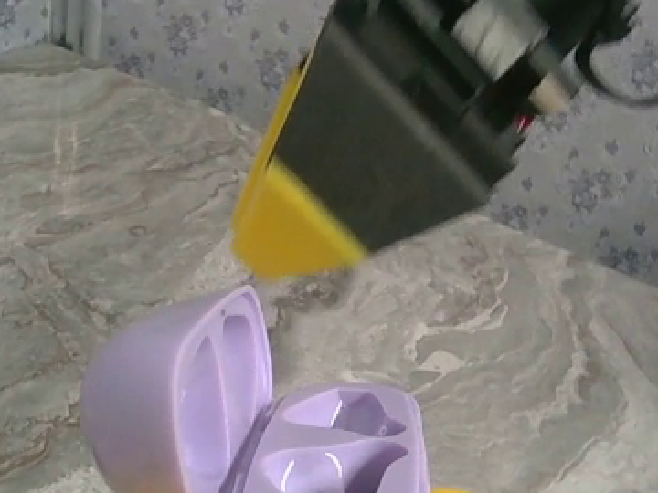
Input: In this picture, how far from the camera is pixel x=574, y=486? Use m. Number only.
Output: 0.414
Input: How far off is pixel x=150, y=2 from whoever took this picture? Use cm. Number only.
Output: 79.3
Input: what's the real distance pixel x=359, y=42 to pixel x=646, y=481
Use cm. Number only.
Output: 37.1
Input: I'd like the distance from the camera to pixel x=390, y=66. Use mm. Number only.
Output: 183
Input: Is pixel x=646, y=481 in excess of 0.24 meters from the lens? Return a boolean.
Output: true
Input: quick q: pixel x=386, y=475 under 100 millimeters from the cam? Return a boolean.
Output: true
